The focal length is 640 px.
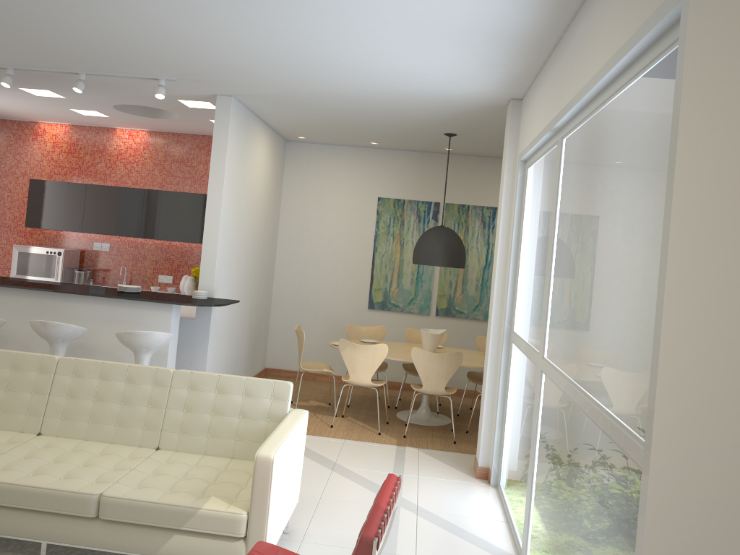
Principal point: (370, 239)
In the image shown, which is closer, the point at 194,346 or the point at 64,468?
the point at 64,468

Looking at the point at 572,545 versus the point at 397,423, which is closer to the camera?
the point at 572,545

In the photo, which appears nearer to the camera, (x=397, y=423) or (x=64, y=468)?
(x=64, y=468)

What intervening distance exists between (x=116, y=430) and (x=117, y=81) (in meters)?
3.50

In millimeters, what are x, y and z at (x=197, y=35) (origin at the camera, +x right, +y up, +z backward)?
(-1201, 1426, -4458)

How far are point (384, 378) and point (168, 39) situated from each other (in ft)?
17.6

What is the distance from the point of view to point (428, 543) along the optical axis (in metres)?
4.04

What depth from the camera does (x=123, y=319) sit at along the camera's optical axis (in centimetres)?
564

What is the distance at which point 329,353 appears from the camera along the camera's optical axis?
861 centimetres

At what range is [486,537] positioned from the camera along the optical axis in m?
4.21

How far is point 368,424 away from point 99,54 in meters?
4.33

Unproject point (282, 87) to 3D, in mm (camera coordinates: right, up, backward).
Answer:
(-791, 1368, -5760)

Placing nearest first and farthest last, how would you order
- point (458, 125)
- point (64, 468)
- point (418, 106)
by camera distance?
point (64, 468) < point (418, 106) < point (458, 125)

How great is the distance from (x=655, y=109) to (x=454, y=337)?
645cm

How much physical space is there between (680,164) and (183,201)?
7.45 meters

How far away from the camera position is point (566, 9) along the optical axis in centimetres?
342

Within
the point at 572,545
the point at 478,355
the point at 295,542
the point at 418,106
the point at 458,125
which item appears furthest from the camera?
the point at 478,355

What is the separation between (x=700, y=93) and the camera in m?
1.72

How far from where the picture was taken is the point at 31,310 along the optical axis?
225 inches

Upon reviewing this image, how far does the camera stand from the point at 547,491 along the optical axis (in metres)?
3.41

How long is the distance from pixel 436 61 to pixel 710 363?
342cm

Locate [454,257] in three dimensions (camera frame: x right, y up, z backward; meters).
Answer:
(0.92, -0.19, -6.93)

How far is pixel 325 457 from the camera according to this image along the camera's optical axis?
550 centimetres
